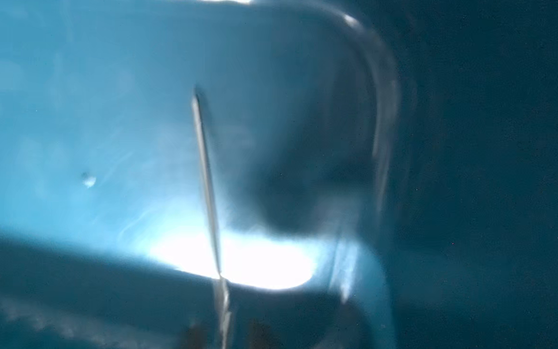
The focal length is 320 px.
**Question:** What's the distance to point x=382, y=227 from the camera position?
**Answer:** approx. 4.5 in

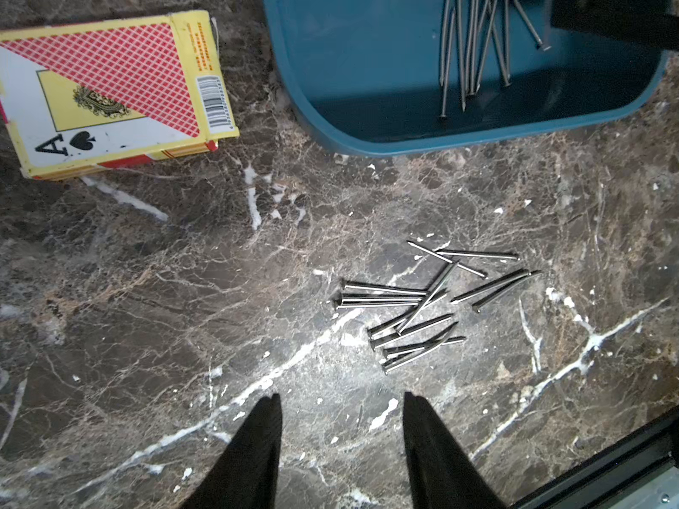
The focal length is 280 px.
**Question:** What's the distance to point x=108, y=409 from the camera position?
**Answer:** approx. 7.3 in

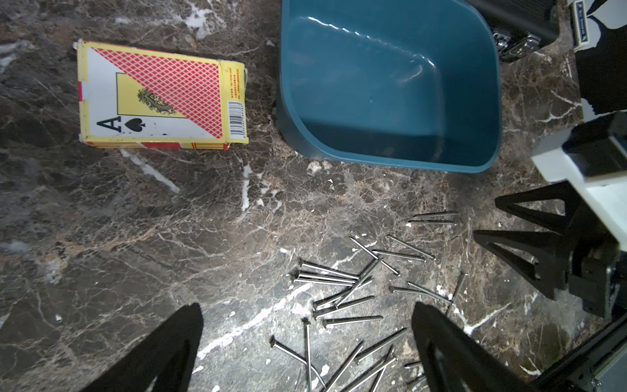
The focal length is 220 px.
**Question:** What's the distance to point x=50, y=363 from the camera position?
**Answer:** approx. 5.8 in

